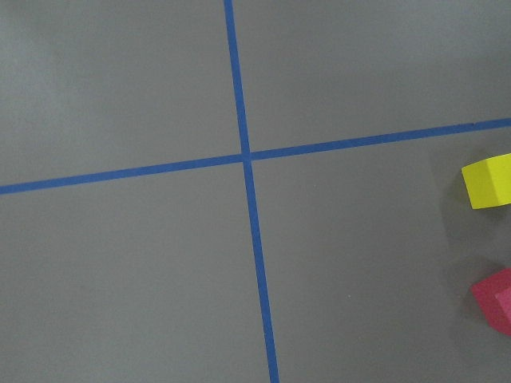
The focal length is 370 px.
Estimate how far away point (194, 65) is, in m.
0.472
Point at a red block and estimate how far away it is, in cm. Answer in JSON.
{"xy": [495, 300], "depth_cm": 39.0}
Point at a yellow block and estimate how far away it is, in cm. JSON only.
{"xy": [487, 182], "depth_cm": 39.7}
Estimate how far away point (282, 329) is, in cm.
42.7
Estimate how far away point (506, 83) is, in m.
0.456
